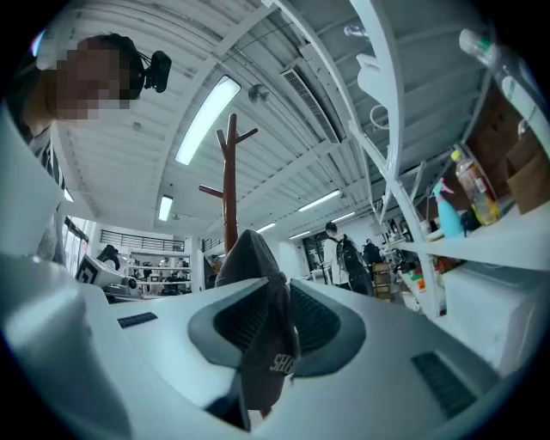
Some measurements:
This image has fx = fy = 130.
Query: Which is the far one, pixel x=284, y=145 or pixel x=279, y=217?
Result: Pixel x=279, y=217.
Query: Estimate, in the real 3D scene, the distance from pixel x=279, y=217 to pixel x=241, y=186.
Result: 2.37 m.
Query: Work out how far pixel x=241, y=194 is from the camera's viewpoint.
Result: 3.12 m.
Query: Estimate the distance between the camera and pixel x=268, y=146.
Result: 1.96 m.
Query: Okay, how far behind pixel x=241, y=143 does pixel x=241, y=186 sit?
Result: 1.02 m.
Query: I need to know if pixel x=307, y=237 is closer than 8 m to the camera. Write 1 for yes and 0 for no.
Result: 1
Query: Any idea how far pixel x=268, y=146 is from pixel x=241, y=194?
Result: 1.49 m.
